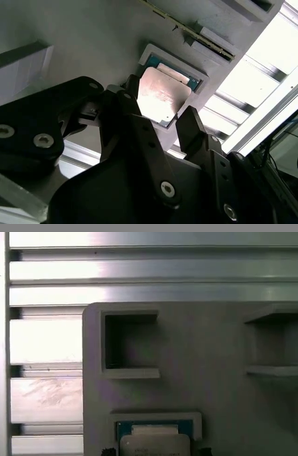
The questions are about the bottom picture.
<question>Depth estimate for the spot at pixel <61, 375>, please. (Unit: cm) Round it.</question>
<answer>Approx. 18 centimeters.</answer>
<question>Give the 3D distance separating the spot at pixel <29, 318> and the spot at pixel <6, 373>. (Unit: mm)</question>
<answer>Approx. 40 millimeters.</answer>
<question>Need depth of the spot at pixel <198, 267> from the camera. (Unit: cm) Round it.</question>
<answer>Approx. 19 centimeters.</answer>
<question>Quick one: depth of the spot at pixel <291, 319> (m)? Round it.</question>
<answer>Approx. 0.16 meters.</answer>
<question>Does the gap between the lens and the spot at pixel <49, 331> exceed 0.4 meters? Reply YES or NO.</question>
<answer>NO.</answer>
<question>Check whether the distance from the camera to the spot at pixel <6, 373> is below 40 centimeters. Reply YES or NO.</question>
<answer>YES.</answer>
